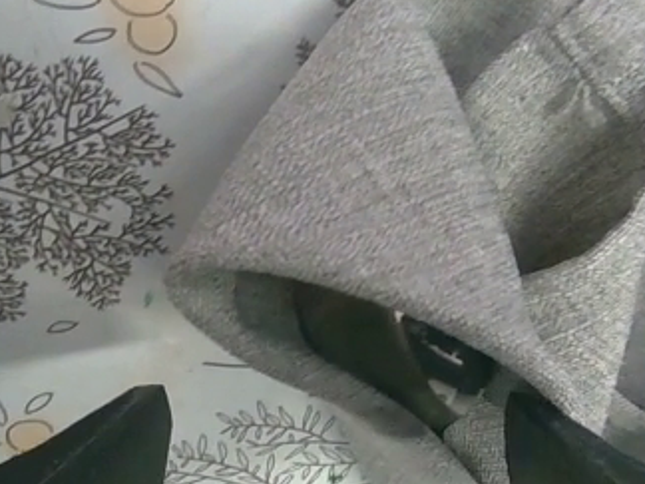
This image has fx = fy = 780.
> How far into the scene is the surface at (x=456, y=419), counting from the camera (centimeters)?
around 15.7 centimeters
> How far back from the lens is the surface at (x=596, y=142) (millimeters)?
around 143 millimeters
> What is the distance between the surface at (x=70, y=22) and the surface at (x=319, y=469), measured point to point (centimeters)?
around 12.3 centimeters
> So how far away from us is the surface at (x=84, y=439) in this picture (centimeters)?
around 11.1 centimeters
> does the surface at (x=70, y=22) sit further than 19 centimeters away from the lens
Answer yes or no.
no
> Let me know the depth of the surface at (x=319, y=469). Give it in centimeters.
around 19.9 centimeters
